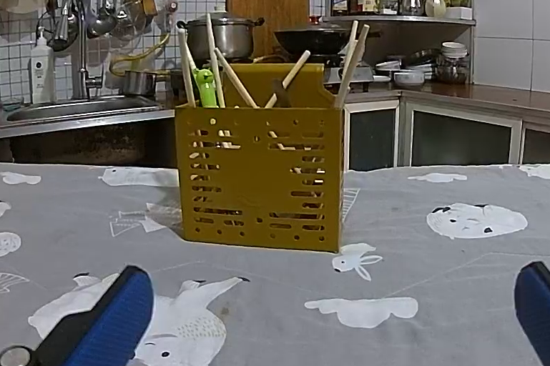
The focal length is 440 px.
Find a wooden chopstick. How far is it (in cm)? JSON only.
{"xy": [284, 88], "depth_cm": 44.6}
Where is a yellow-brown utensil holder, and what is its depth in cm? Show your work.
Position in the image: (259, 175)
Edge pixels: (177, 166), (342, 168)
Apparent size = √((342 - 177)² + (168 - 166)²) = 165 px
Real size ≈ 15.4 cm
Depth = focal length × real size / apparent size = 440 × 15.4 / 165 = 41.1 cm
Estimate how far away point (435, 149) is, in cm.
170.2
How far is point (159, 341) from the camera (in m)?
0.251
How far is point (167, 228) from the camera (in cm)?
42.8
